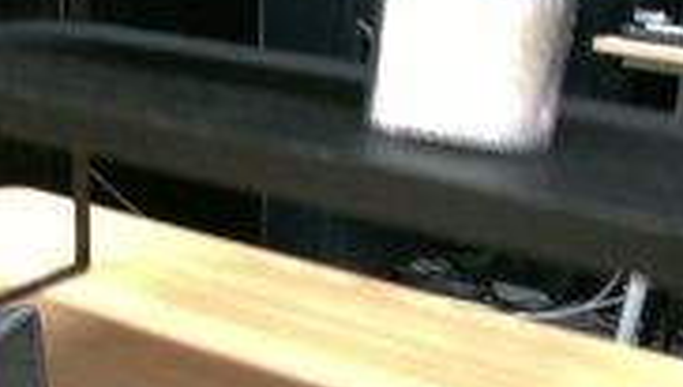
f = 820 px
Work out whether the spot at (658, 31) or the spot at (230, 249) is the more distant one.
The spot at (658, 31), by depth.
Distance of the spot at (669, 61) from the lens, in feet?
Around 4.7 feet.
Let me know the depth of the spot at (392, 257). Give it in feet.
Roughly 6.3 feet.
Where along the depth axis is the spot at (234, 249), counting from the camera, in feet?
That's 2.0 feet.
For this image, is the camera closer to the spot at (103, 178) or not, when compared with the spot at (358, 298)? (Y/N)
N
What is the true 3D distance from the spot at (230, 249) to the spot at (658, 31), in feet?
Around 4.0 feet.
